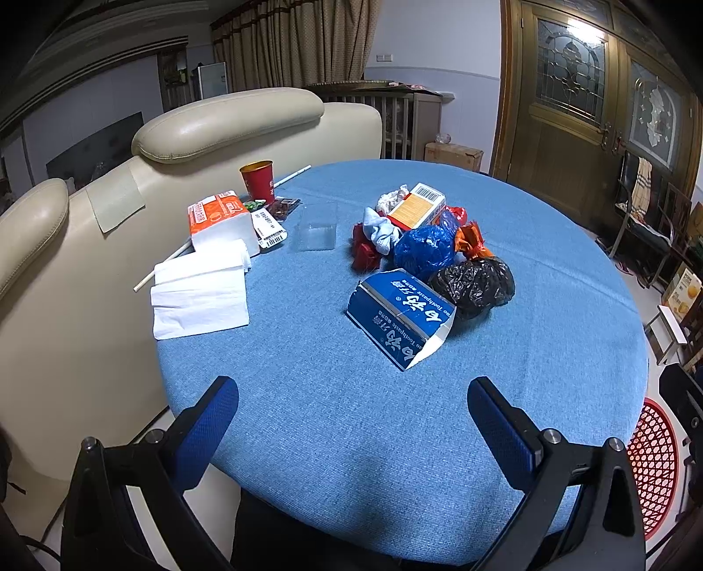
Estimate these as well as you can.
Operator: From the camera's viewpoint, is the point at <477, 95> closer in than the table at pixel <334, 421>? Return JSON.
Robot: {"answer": false}
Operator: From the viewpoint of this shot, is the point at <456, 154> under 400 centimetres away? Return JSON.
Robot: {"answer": true}
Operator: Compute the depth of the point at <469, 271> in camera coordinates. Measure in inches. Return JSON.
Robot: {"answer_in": 10.0}
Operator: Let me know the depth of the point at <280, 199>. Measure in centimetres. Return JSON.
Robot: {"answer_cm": 49.6}
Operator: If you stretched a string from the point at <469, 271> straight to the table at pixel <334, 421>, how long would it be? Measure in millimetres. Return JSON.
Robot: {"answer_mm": 191}
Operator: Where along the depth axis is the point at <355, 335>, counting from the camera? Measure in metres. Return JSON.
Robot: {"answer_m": 0.267}
